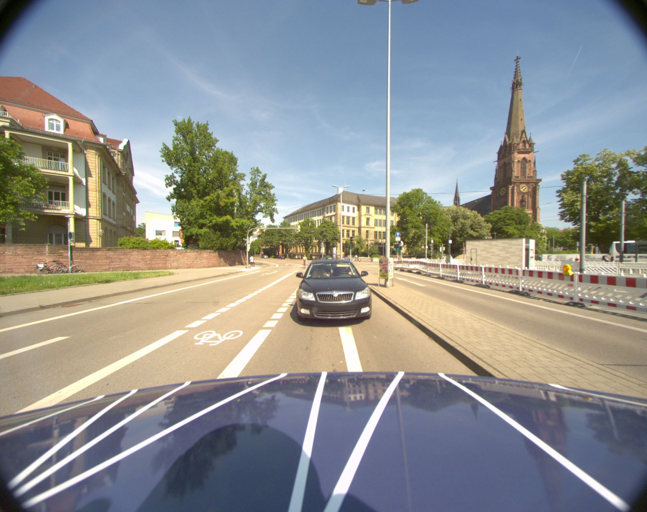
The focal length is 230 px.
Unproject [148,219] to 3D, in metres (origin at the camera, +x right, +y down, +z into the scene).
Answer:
(-56.24, -12.29, 72.67)

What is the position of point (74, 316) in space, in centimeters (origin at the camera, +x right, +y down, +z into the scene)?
(-765, 177, 693)

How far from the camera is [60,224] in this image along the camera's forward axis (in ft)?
88.9

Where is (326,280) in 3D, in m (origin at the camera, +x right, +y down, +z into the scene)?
(0.04, 0.60, 6.21)

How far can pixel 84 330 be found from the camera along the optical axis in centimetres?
552

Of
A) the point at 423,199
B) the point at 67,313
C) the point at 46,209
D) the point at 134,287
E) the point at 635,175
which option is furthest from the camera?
the point at 423,199

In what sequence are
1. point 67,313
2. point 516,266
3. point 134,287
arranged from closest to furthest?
1. point 67,313
2. point 134,287
3. point 516,266

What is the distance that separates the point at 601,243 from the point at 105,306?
218 feet

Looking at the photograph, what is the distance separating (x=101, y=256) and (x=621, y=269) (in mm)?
40692

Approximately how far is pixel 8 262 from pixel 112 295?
16.0 m

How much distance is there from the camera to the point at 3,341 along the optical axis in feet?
16.0

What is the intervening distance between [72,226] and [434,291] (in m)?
37.1

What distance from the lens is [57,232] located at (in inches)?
1068

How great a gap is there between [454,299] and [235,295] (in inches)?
354

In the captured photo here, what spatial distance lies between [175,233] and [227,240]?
2372 inches

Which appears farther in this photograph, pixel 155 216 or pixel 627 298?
pixel 155 216

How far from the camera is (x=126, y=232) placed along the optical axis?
136ft

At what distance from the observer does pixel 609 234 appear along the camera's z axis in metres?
38.4

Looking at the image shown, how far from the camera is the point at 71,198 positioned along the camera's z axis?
2545 cm

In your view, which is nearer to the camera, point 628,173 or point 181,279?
point 181,279

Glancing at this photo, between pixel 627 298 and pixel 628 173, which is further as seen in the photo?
pixel 628 173

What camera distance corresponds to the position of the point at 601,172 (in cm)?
3945

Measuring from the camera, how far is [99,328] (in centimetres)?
573
